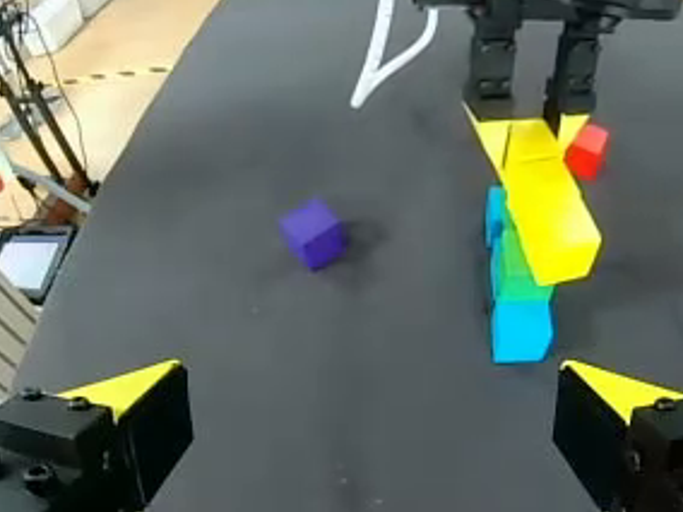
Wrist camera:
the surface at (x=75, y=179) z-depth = 1553 mm
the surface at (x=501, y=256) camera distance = 279 mm
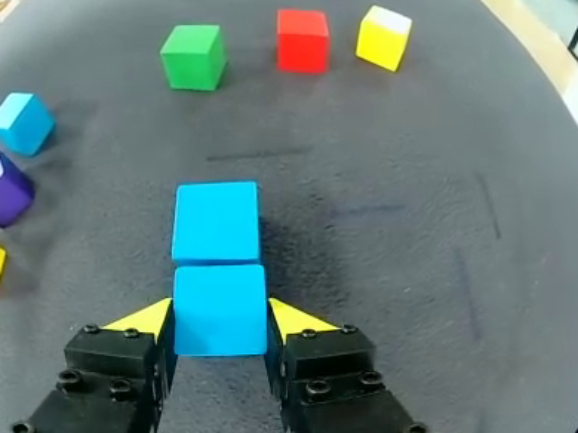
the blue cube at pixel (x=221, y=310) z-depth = 91 mm
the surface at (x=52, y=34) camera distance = 213 mm
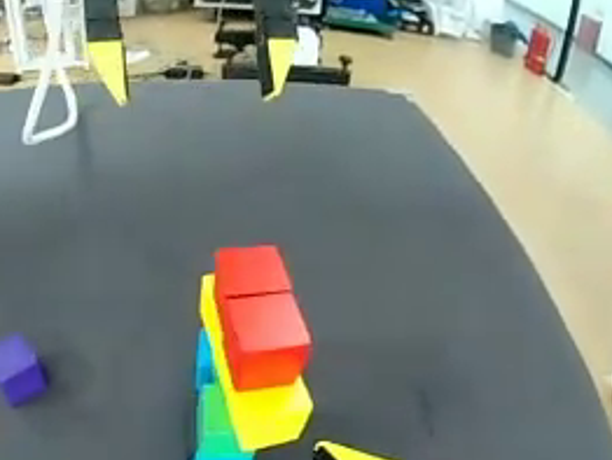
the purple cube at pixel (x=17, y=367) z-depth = 252 mm
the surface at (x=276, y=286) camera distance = 223 mm
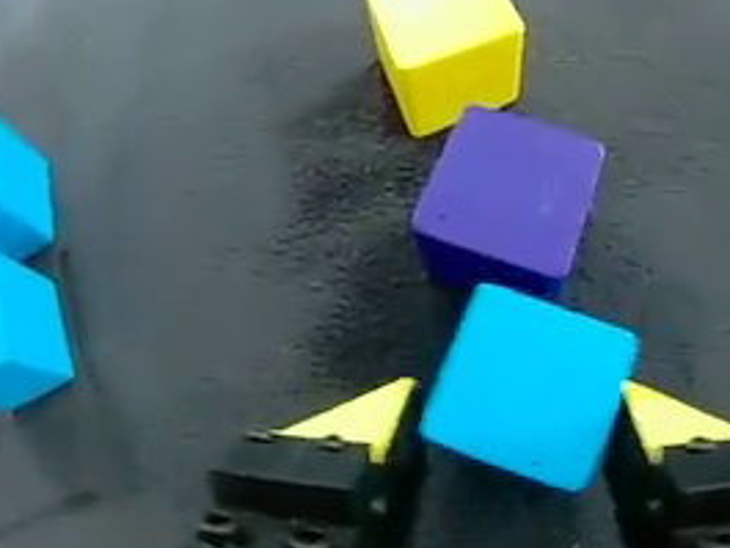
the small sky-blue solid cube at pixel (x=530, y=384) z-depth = 93 mm
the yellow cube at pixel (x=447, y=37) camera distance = 118 mm
